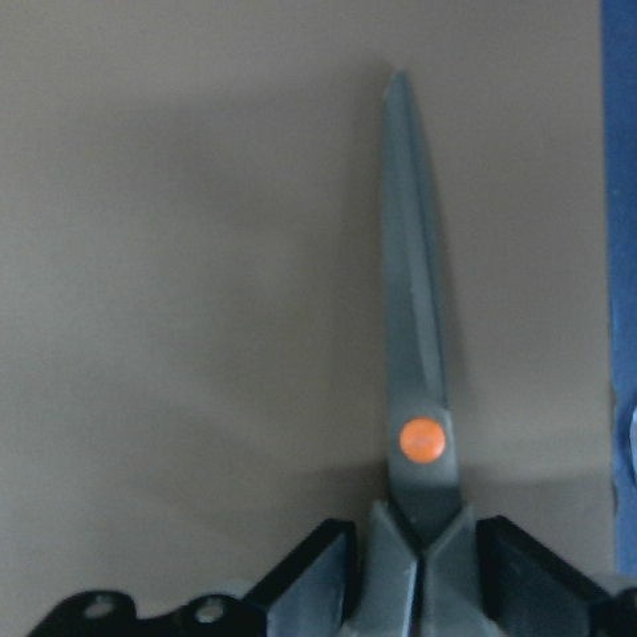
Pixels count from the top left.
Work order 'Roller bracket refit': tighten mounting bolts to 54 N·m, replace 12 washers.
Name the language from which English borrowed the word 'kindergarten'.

German

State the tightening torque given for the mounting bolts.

54 N·m

Tell me the distance from the viewpoint to the scissors at [418, 400]. (in cm) Tell me briefly.

About 13.8 centimetres from the camera.

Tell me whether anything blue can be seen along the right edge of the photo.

Yes, there is something blue along the right edge.

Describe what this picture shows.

A pair of closed scissors with an orange pivot lies on a plain grayish-brown surface, with the gripper's jaws at the bottom of the view.

